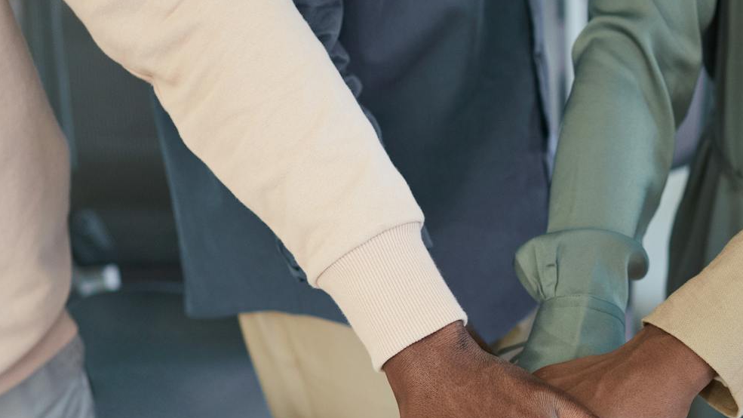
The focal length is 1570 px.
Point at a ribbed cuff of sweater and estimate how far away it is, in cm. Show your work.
Pixel: (390, 291)
Edge pixels: (350, 252), (434, 330)
Size in pixels = √((434 − 350)² + (330 − 252)²) = 115 px
True size ≈ 7.6 cm
Distance = focal length × true size ÷ size in pixels = 1570 × 7.6 ÷ 115 = 103.8 cm
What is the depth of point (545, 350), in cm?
109.4
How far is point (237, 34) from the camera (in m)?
1.01
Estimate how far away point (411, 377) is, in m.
1.04
